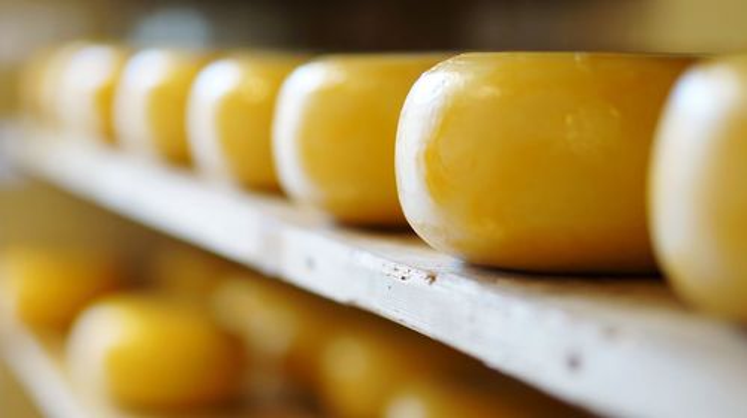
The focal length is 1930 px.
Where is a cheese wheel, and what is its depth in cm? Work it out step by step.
Pixel: (534, 157)
Endpoints: (396, 169), (650, 145)
Apparent span = √((650 - 396)² + (169 - 145)²) = 255 px
Real span ≈ 19.6 cm
Distance = focal length × real span / apparent span = 1930 × 19.6 / 255 = 148.3 cm
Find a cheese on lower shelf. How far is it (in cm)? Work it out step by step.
Pixel: (154, 354)
Endpoints: (69, 338), (242, 370)
Apparent span = √((242 - 69)² + (370 - 338)²) = 176 px
Real span ≈ 23.2 cm
Distance = focal length × real span / apparent span = 1930 × 23.2 / 176 = 254.4 cm
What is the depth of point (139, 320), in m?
2.596
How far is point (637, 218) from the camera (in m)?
1.469
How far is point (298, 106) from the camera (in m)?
1.821
